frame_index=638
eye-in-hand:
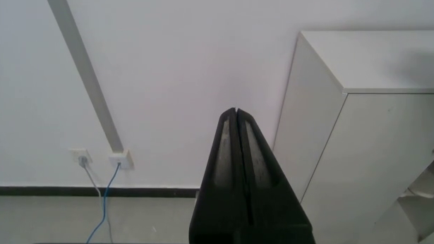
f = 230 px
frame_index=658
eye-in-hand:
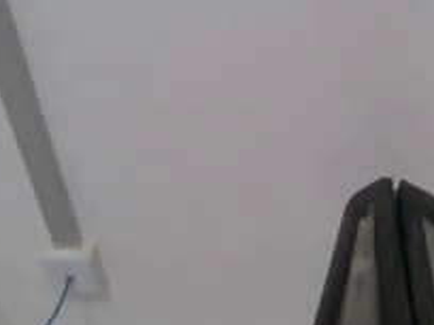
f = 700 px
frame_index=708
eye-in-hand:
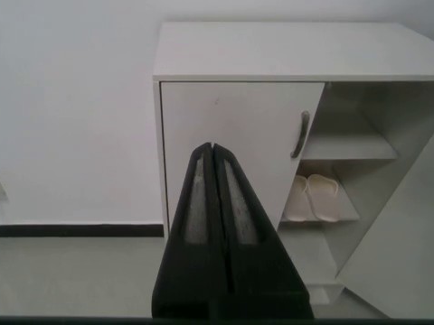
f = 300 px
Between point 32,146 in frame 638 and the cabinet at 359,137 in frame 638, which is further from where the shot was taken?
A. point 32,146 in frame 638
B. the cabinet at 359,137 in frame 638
A
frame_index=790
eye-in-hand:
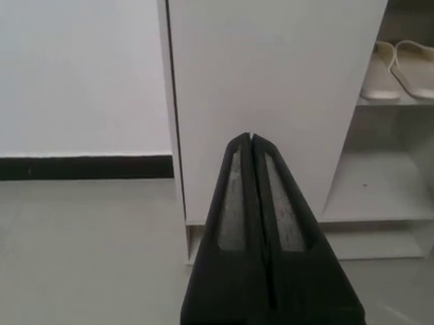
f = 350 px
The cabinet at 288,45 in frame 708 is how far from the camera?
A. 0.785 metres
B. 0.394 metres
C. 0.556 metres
C
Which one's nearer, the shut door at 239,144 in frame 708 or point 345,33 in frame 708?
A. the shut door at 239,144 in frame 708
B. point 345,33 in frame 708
A
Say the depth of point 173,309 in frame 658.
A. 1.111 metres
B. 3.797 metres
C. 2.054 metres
A
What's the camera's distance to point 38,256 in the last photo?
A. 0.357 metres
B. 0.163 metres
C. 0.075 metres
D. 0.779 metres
D
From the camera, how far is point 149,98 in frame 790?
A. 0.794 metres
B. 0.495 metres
A
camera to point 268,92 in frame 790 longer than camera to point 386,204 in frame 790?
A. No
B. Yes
A
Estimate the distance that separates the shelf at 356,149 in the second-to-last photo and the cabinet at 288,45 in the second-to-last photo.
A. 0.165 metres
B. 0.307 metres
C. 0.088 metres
B
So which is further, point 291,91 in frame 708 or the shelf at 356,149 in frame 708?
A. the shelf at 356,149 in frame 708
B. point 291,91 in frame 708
A
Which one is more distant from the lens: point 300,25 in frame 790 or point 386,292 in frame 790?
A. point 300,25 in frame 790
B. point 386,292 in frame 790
B
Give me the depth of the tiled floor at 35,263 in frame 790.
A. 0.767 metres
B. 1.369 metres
A
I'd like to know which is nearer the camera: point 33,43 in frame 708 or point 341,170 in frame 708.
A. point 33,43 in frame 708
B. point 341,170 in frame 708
A
